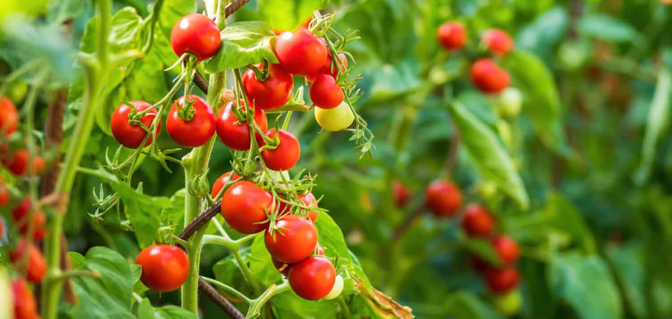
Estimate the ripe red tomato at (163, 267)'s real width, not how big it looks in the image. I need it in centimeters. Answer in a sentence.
The ripe red tomato at (163, 267) has a width of 3.1 centimeters.

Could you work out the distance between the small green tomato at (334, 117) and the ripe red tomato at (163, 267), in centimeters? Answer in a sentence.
Measured point to point, the small green tomato at (334, 117) and the ripe red tomato at (163, 267) are 13.6 centimeters apart.

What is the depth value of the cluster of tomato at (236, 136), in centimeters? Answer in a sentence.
The cluster of tomato at (236, 136) has a depth from the camera of 58.3 centimeters.

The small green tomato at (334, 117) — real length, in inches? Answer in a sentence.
A ruler laid along the small green tomato at (334, 117) would read about 0.9 inches.

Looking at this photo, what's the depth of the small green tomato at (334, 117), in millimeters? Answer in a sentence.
Relative to the camera, the small green tomato at (334, 117) sits at a depth of 623 millimeters.

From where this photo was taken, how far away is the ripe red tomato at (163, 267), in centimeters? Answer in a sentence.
The distance between the lens and the ripe red tomato at (163, 267) is 58.7 centimeters.

